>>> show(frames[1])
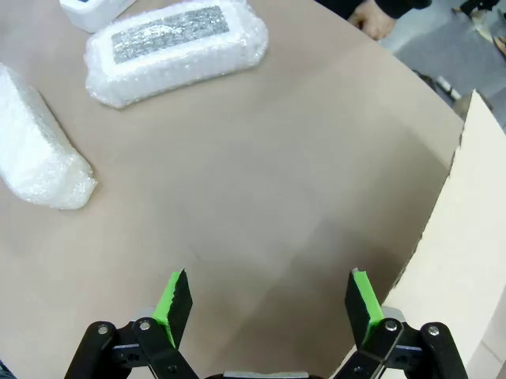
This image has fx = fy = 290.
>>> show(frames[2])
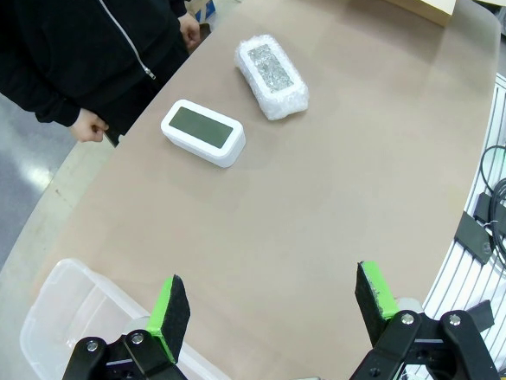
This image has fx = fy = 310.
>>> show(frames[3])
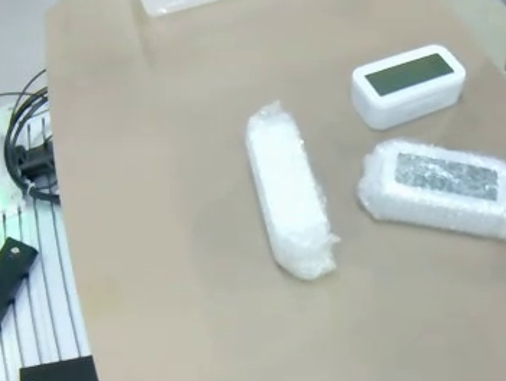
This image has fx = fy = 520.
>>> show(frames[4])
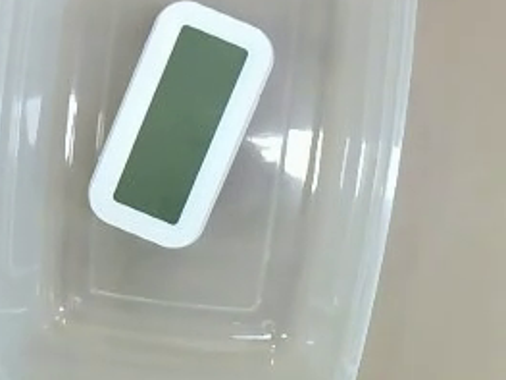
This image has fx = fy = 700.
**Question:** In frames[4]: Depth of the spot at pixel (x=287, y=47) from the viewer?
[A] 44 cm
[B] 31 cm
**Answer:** A

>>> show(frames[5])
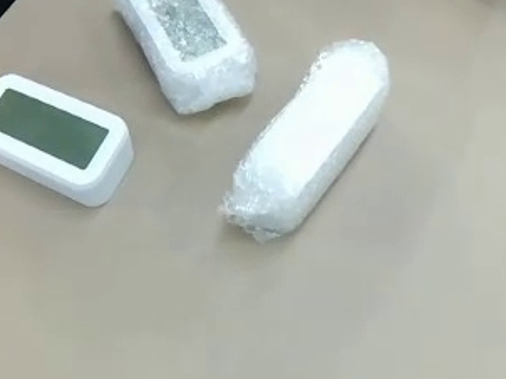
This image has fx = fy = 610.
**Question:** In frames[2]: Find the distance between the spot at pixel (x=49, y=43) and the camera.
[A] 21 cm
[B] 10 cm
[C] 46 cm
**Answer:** C

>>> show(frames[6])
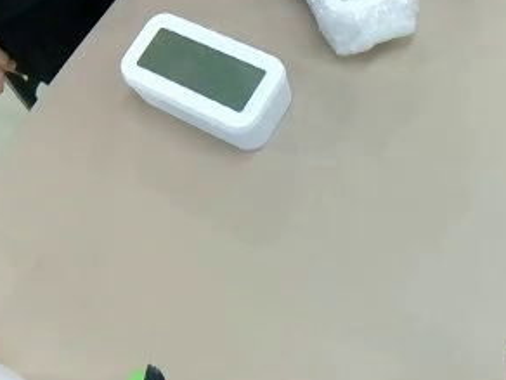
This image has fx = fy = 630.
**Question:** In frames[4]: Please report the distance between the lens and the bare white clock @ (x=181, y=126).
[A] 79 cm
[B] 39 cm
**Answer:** B

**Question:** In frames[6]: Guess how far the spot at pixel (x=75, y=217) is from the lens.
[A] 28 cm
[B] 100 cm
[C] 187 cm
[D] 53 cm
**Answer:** D

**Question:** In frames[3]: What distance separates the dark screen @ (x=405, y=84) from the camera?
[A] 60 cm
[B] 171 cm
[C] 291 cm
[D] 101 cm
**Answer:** A

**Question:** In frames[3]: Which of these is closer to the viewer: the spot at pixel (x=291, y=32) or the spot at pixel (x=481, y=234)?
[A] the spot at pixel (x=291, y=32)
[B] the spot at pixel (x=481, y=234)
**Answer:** B

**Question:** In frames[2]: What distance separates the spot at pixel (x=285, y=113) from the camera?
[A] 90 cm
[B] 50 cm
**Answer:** B

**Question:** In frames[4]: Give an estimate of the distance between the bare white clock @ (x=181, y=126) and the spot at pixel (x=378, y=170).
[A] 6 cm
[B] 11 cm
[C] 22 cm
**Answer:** B

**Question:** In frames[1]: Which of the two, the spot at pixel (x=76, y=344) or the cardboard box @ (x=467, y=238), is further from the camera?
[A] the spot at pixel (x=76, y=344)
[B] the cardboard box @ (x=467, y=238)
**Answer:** A

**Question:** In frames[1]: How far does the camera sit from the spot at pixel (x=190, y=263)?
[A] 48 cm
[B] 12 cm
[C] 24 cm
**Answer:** C

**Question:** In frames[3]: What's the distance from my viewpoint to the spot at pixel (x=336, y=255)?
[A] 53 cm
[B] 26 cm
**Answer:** A

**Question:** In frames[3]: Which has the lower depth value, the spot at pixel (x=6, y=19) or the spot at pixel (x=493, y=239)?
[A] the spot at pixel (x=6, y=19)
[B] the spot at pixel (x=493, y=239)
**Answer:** B

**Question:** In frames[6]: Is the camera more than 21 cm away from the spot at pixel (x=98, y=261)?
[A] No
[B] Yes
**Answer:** B

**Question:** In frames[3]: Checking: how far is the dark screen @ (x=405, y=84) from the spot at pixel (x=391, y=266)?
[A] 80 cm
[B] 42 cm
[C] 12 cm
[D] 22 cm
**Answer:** D

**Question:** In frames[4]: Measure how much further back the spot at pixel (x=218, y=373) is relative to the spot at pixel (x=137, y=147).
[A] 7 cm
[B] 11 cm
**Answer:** A

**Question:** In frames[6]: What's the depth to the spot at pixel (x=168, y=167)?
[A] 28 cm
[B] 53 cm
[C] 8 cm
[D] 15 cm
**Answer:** B

